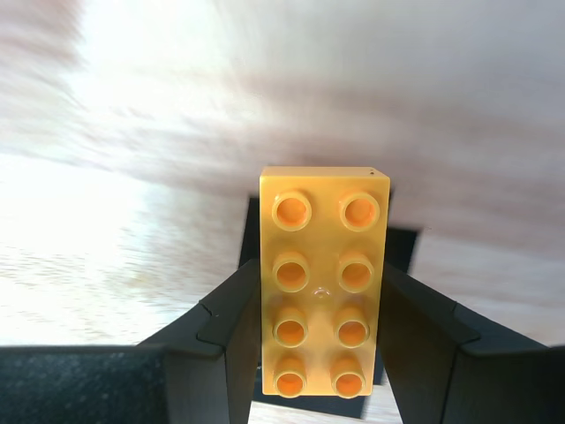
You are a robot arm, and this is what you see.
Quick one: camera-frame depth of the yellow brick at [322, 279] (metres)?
Close to 0.095 metres.
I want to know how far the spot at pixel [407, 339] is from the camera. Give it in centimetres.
Around 7.7 centimetres.
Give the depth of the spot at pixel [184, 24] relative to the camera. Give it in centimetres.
Roughly 12.9 centimetres from the viewpoint.
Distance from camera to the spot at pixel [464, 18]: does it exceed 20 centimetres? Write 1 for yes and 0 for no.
0
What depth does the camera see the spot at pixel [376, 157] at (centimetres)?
Depth: 13.7 centimetres.
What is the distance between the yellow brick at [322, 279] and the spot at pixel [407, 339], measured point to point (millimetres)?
Roughly 27 millimetres.
